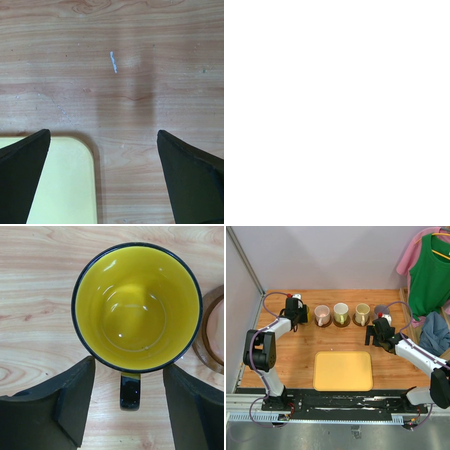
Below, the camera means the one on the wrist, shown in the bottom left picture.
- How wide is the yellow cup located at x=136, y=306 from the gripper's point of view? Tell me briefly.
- The real width of the yellow cup located at x=136, y=306 is roughly 85 mm.
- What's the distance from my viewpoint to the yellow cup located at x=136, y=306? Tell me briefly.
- The yellow cup located at x=136, y=306 is at a depth of 185 mm.
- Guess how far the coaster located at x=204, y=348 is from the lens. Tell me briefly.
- The camera is separated from the coaster located at x=204, y=348 by 206 mm.
